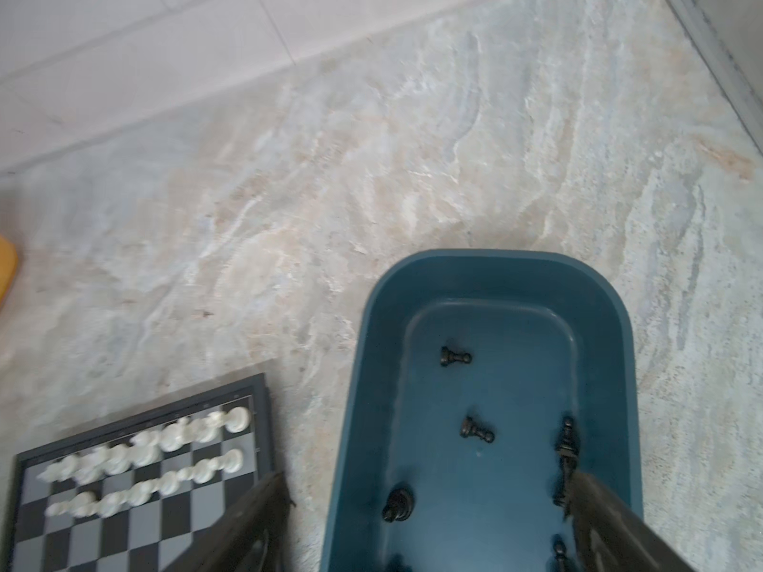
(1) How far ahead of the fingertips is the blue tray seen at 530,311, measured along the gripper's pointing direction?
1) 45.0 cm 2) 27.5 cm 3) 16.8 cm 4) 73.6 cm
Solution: 3) 16.8 cm
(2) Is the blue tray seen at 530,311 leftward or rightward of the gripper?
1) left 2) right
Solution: 2) right
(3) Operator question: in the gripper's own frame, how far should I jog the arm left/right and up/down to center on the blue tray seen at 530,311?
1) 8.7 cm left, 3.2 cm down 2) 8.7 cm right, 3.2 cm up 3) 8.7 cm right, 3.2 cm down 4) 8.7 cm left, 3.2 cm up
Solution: 3) 8.7 cm right, 3.2 cm down
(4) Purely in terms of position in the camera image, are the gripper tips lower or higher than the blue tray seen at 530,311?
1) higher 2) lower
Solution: 2) lower
